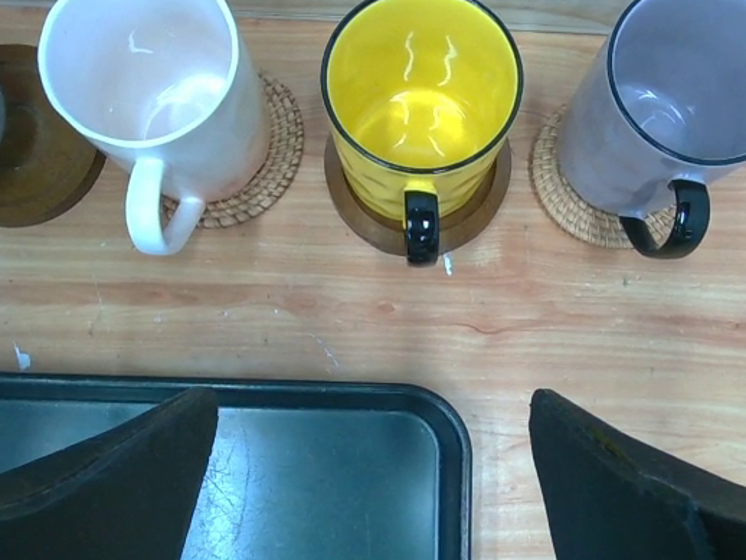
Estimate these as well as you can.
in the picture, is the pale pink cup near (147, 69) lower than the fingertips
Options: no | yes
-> no
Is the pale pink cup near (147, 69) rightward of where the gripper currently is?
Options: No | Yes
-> No
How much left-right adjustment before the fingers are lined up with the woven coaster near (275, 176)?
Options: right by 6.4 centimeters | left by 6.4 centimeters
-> left by 6.4 centimeters
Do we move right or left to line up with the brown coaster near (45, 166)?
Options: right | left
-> left
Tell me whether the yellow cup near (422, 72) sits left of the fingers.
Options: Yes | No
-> No
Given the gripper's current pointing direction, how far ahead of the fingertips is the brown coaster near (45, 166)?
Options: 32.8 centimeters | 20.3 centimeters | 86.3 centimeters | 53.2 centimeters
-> 20.3 centimeters
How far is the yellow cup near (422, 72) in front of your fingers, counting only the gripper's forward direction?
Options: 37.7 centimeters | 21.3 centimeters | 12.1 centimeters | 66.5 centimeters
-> 21.3 centimeters
